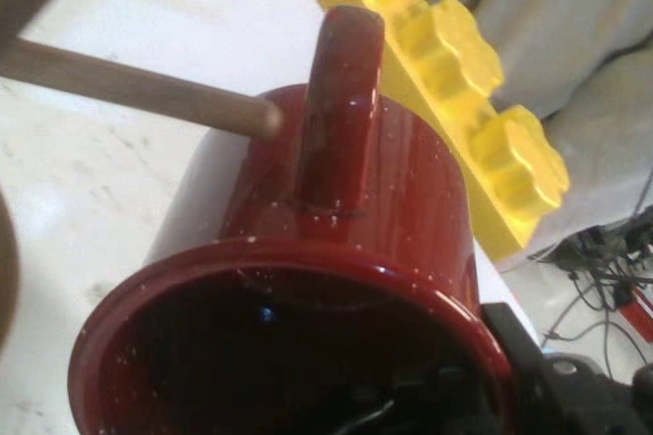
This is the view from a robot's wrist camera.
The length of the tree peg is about 60 mm.
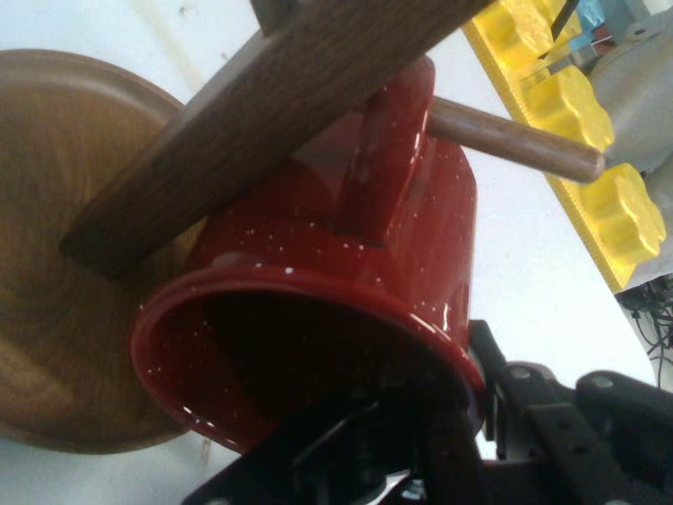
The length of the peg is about 45 mm.
